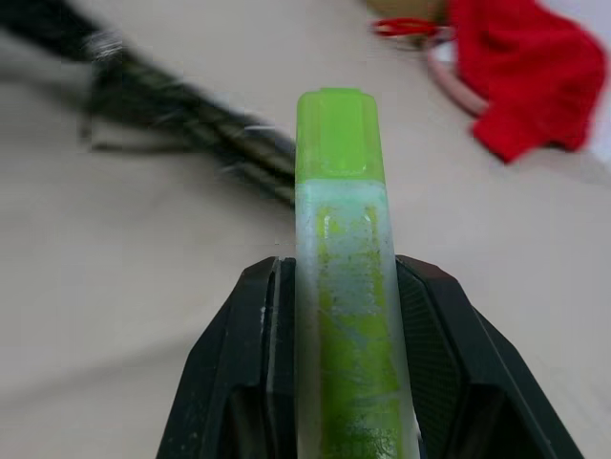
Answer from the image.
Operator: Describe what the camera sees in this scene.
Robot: Two black gripper jaws hold a green highlighter-like object upright in front of the camera. Behind it is a pale, blurry surface with a long dark object on the left. A red, cloth-like item lies at the upper right.
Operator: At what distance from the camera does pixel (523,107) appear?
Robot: roughly 45.5 cm
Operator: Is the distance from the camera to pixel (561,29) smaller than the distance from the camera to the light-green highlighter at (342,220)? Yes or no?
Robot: no
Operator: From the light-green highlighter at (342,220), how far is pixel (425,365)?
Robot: roughly 3.7 cm
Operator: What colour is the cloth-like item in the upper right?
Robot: Bright red
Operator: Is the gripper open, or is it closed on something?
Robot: The gripper is closed on an object held between its two black jaws.
